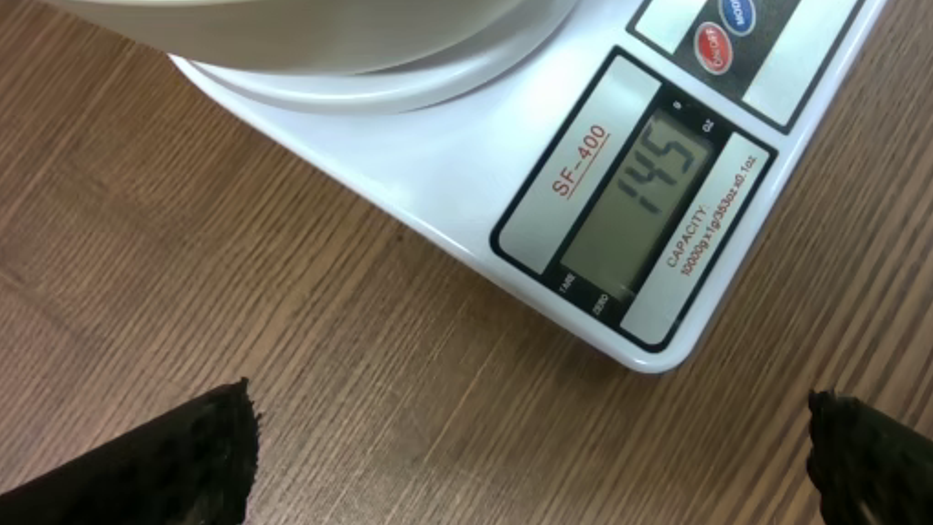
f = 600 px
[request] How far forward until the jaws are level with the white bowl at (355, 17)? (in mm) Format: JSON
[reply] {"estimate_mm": 29}
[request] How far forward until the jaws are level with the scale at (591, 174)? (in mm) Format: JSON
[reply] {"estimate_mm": 80}
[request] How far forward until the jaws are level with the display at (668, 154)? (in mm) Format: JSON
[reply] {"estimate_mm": 85}
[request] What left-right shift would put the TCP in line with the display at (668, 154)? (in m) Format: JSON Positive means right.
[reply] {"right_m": 0.034}
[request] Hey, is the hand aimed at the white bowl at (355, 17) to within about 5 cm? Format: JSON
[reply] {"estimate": false}
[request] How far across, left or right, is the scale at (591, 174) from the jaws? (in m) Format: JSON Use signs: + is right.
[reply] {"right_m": 0.013}
